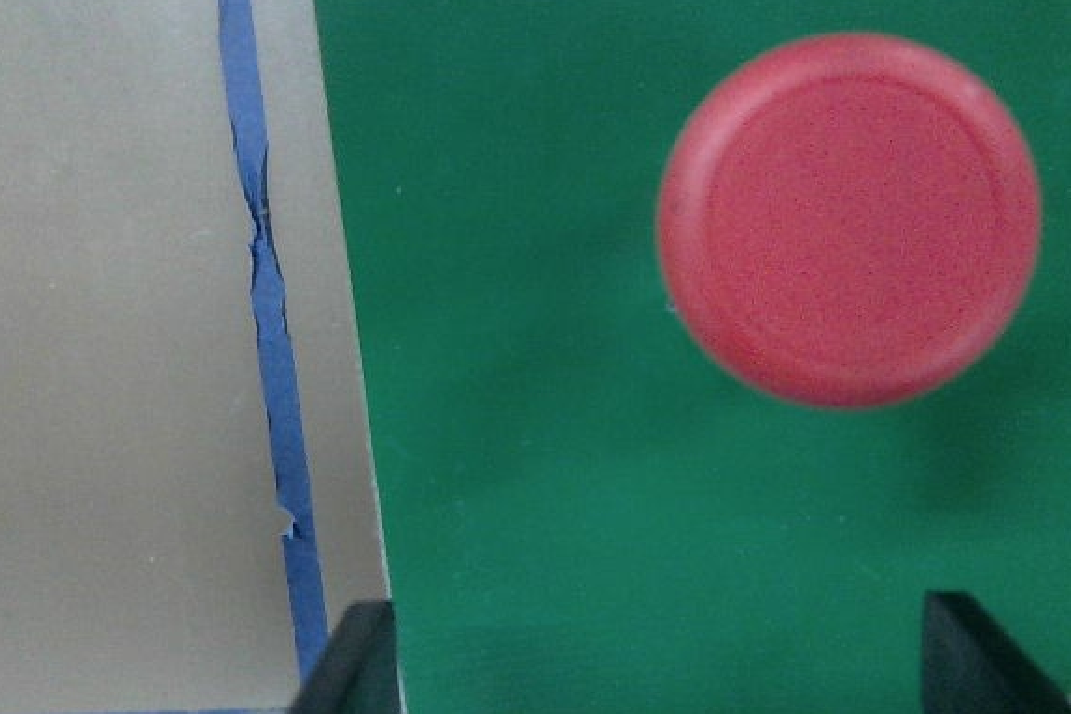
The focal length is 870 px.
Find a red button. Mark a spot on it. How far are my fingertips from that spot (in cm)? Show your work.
Where the fingertips would meet: at (653, 616), depth ≈ 16.0 cm
Red button: at (849, 220), depth ≈ 13.1 cm
Ahead = object depth − fingertip depth = 13.1 − 16.0 = -2.9 cm
Right of the fingertips ≈ 2.8 cm
Down from the fingertips ≈ -7.0 cm
Distance = √(ahead² + right² + down²) = √((-2.9)² + 2.8² + (-7.0)²) = 8.1 cm
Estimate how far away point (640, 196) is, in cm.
15.8
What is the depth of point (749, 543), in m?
0.163
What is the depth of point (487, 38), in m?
0.157
